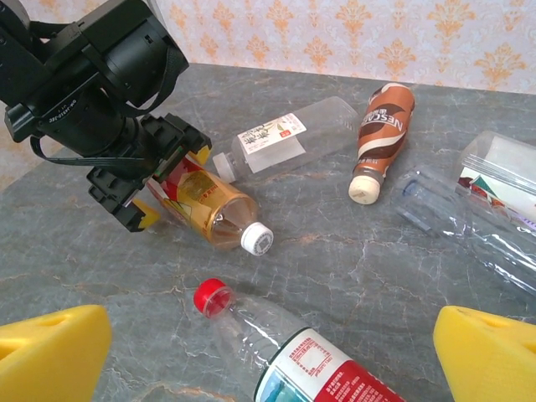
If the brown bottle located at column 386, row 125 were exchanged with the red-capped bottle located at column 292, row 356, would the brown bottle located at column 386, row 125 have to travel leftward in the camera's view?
yes

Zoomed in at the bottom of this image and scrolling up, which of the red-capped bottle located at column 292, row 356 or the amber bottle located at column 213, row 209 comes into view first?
the red-capped bottle

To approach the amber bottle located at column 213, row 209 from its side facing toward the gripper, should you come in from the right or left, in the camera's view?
right

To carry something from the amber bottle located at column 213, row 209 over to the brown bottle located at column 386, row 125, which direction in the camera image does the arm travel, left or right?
right

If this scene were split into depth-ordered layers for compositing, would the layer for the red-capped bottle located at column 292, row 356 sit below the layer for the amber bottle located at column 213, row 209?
no

